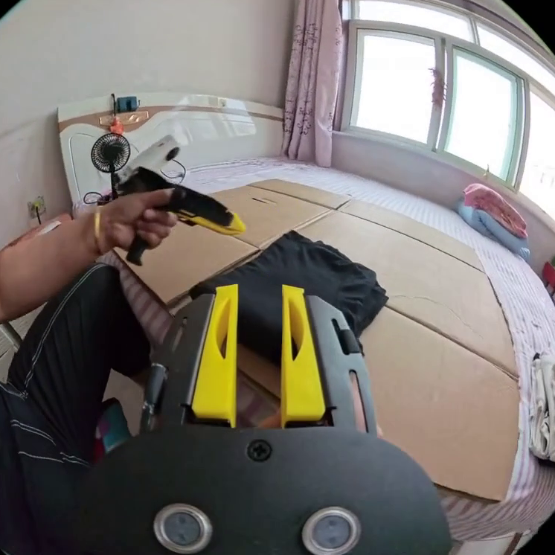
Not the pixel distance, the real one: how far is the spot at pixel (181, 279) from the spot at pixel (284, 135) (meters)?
approximately 2.452 meters

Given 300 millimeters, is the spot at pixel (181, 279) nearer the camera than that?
no

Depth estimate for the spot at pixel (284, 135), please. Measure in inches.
approximately 85.2 inches

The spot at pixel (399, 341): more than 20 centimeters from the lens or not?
yes

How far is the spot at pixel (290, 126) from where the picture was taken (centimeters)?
approximately 208.4 centimeters

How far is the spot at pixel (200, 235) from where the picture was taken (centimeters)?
approximately 57.1 centimeters

